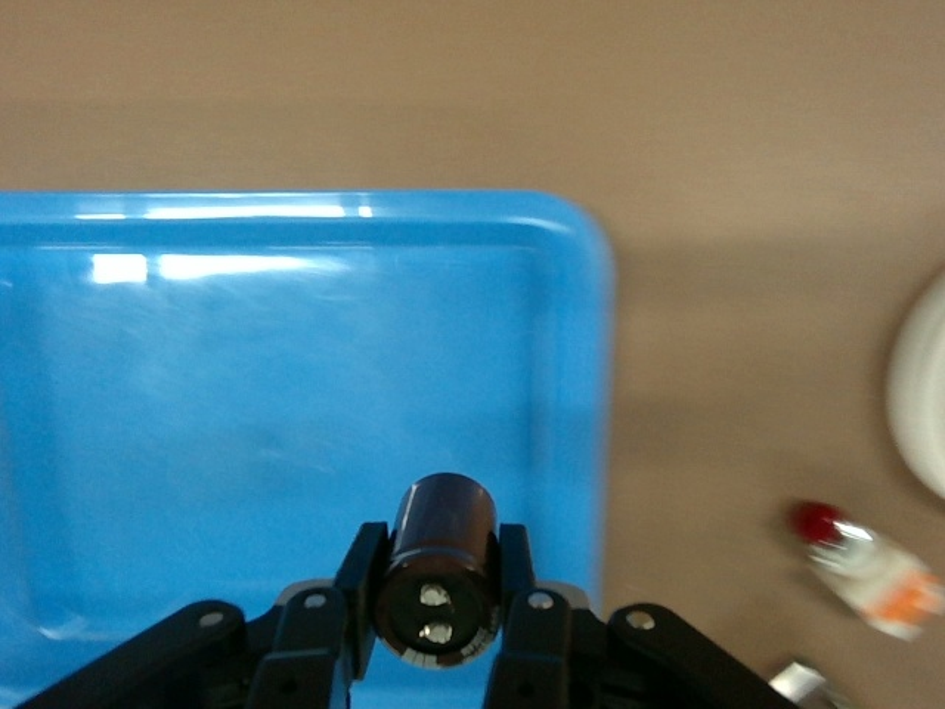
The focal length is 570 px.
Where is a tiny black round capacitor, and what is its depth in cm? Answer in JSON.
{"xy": [437, 597], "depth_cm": 12.5}
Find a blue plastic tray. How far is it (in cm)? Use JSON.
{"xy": [238, 370], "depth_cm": 29.2}
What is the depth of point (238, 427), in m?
0.297
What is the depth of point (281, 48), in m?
0.265
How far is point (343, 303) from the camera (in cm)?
28.7
